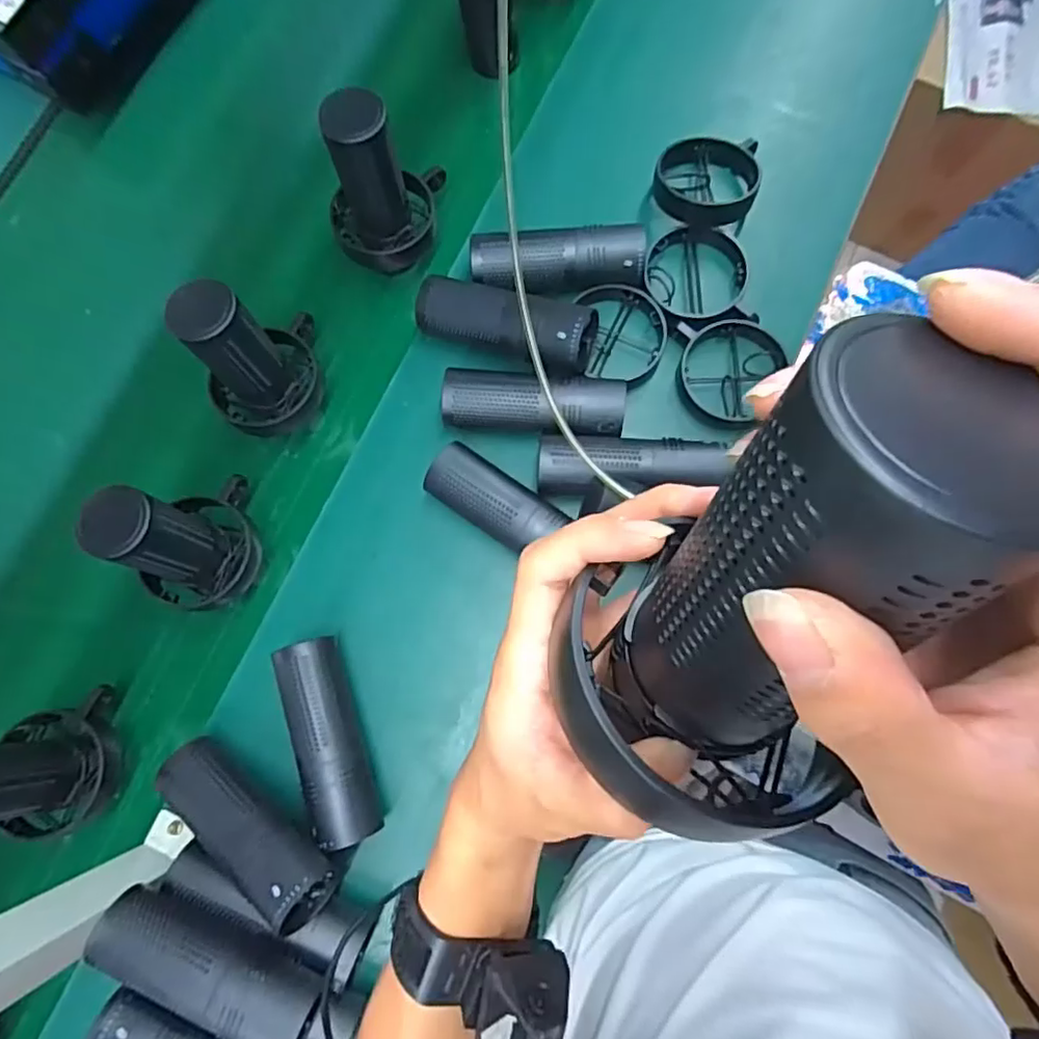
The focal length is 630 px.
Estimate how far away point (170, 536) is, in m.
0.483
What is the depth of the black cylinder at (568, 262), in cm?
59.7
